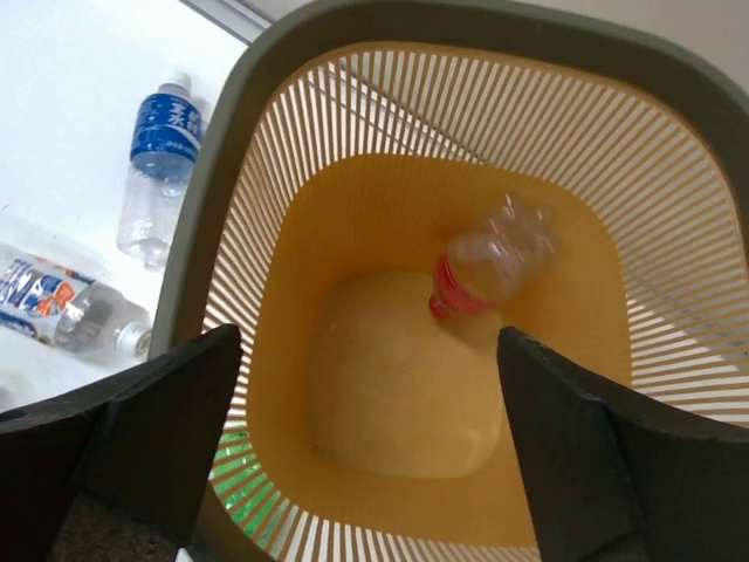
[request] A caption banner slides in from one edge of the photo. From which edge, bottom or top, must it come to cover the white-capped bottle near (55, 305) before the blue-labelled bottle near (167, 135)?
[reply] Bottom.
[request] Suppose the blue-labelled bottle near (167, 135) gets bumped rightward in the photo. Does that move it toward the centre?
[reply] Yes.
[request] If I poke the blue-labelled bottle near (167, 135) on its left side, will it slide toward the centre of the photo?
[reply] Yes.
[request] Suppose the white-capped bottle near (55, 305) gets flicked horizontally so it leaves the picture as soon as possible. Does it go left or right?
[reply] Left.
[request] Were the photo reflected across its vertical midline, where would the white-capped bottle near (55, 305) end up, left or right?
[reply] Right.
